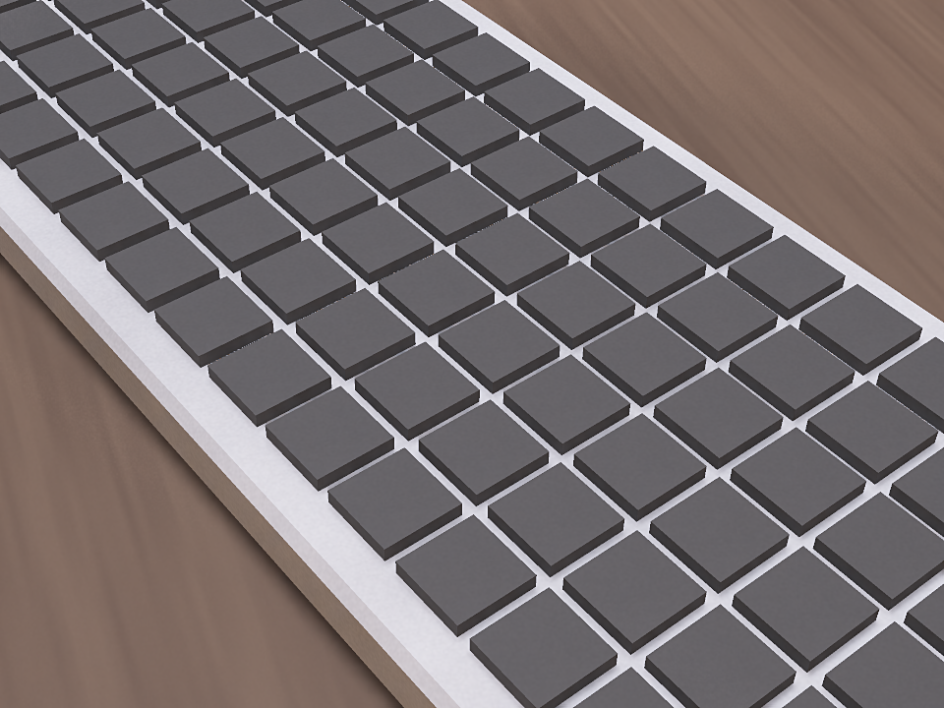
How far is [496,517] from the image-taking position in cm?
25.2

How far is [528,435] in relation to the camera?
264 mm

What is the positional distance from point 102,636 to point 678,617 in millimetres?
95

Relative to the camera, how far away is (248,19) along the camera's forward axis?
36.4cm

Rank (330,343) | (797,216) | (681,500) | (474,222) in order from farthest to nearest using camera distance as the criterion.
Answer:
(797,216)
(474,222)
(330,343)
(681,500)

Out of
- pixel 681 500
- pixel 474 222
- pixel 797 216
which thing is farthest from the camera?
pixel 797 216

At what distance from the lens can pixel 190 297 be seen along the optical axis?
11.36 inches

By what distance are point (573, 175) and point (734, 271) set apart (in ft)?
0.14

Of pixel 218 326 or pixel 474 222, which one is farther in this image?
pixel 474 222

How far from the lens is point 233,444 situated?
26.5 cm

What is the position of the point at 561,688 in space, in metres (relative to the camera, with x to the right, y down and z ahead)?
(0.013, 0.050, 0.226)

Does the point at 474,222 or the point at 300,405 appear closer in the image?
the point at 300,405

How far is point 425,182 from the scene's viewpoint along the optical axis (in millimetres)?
320

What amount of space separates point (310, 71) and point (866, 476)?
0.520 ft

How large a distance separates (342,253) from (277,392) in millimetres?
41

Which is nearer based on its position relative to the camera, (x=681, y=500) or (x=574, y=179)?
(x=681, y=500)

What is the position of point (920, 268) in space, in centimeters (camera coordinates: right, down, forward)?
(9.6, -1.8, 32.5)

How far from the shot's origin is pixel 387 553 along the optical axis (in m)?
0.25

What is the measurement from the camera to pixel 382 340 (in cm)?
28.1

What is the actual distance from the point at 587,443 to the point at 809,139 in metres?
0.13

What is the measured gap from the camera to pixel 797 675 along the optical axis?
23.2cm

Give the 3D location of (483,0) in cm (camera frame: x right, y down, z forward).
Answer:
(0.3, -9.3, 40.2)
